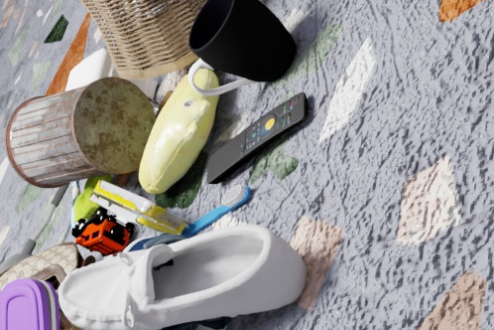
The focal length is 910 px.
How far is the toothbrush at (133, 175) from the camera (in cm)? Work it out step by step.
Edges: (172, 90), (116, 183)
Actual span across the view ~ 14.5 cm
Apparent span = sqrt((172 - 116)**2 + (183 - 90)**2) = 109 px
Distance = focal length * actual span / apparent span = 910 * 14.5 / 109 = 121.1 cm
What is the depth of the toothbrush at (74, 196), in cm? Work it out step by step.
Edges: (75, 181), (73, 227)
Actual span across the view ~ 6.9 cm
Apparent span = sqrt((75 - 73)**2 + (227 - 181)**2) = 46 px
Distance = focal length * actual span / apparent span = 910 * 6.9 / 46 = 136.5 cm
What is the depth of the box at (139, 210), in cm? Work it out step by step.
Edges: (93, 190), (183, 230)
Actual span across the view ~ 11.9 cm
Apparent span = sqrt((183 - 93)**2 + (230 - 190)**2) = 98 px
Distance = focal length * actual span / apparent span = 910 * 11.9 / 98 = 110.5 cm
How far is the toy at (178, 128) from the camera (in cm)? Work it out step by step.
Edges: (209, 67), (153, 194)
Actual span across the view ~ 16.8 cm
Apparent span = sqrt((209 - 153)**2 + (194 - 67)**2) = 139 px
Distance = focal length * actual span / apparent span = 910 * 16.8 / 139 = 110.0 cm
